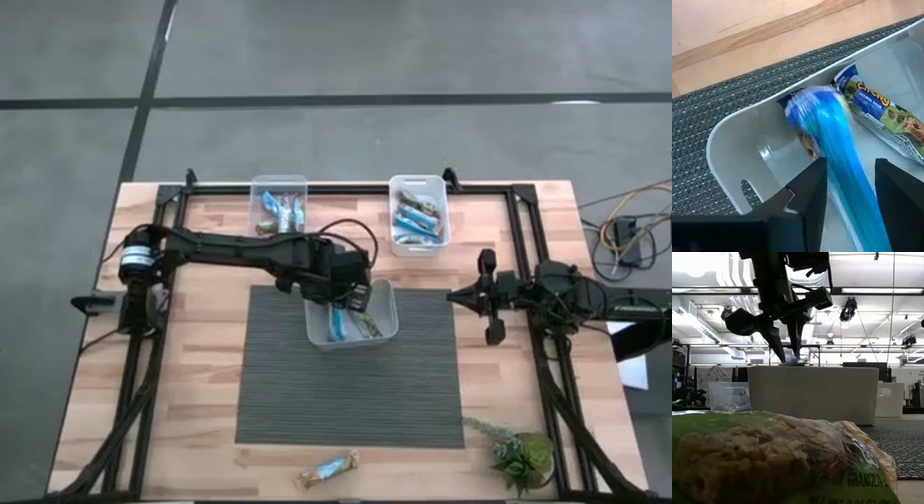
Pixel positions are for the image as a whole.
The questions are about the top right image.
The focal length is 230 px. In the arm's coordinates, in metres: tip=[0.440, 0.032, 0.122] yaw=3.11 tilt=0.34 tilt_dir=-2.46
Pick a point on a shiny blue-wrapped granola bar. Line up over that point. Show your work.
Shiny blue-wrapped granola bar: pixel (834, 148)
Spot straight below the gripper: (837, 156)
Error right in the picture: about -0.001 m
Error up in the picture: about 0.004 m
Picture right, in the arm's axes = (cos(yaw), sin(yaw)) = (cos(3.11), sin(3.11)) = (-1.000, 0.032)
Picture up, in the arm's axes = (-sin(yaw), cos(yaw)) = (-0.032, -1.000)
Move = error right * picture right + error up * picture up = -0.001 * (-1.000, 0.032) + 0.004 * (-0.032, -1.000) = (0.001, -0.004) m
Target = tip + move = (0.440, 0.032) + (0.001, -0.004) = (0.441, 0.028) m
Distance to move = sqrt(0.001^2 + (-0.004)^2) = 0.004 m
Lined up before moving (within 0.02 m)? 0.004 < 0.02, so yes
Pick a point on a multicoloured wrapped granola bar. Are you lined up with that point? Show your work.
Multicoloured wrapped granola bar: pixel (893, 123)
Spot straight below the gripper: (837, 156)
Error right in the picture: about 0.064 m
Error up in the picture: about 0.012 m
Picture right, in the arm's axes = (cos(yaw), sin(yaw)) = (cos(3.11), sin(3.11)) = (-1.000, 0.032)
Picture up, in the arm's axes = (-sin(yaw), cos(yaw)) = (-0.032, -1.000)
Move = error right * picture right + error up * picture up = 0.064 * (-1.000, 0.032) + 0.012 * (-0.032, -1.000) = (-0.064, -0.010) m
Target = tip + move = (0.440, 0.032) + (-0.064, -0.010) = (0.376, 0.022) m
Distance to move = sqrt((-0.064)^2 + (-0.010)^2) = 0.065 m
Lined up (within 0.02 m)? 0.065 >= 0.02, so no
